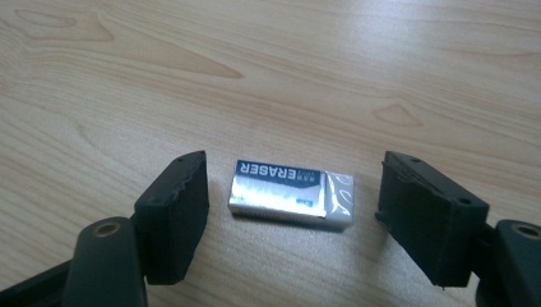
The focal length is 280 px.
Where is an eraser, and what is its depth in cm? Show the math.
Pixel: (278, 192)
Opposite edges: (232, 186), (352, 202)
Size in pixels = √((352 − 232)² + (202 − 186)²) = 121 px
Physical size ≈ 4.2 cm
Distance = focal length × physical size ÷ size in pixels = 280 × 4.2 ÷ 121 = 9.7 cm
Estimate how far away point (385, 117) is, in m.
0.12
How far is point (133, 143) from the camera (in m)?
0.12
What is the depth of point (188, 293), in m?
0.09
